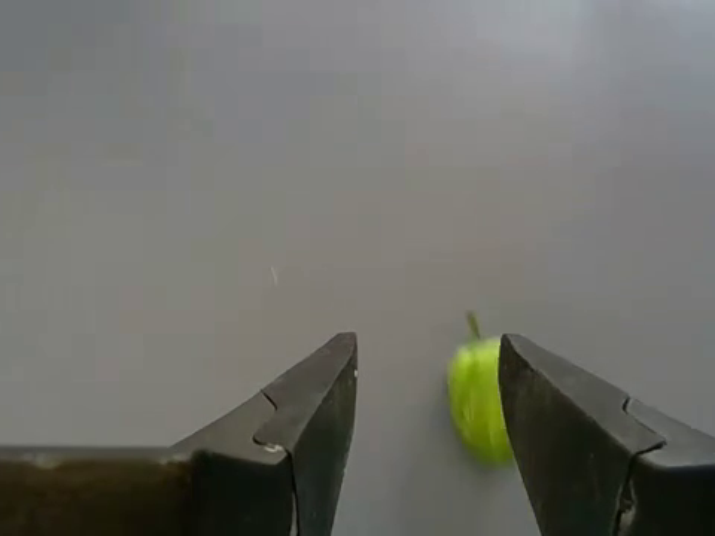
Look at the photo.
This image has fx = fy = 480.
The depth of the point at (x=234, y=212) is 195 millimetres.
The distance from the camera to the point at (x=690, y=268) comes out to 191 millimetres.
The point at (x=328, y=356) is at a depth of 91 millimetres.
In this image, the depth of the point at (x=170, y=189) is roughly 198 millimetres.
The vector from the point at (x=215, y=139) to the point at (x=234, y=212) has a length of 36 millimetres.
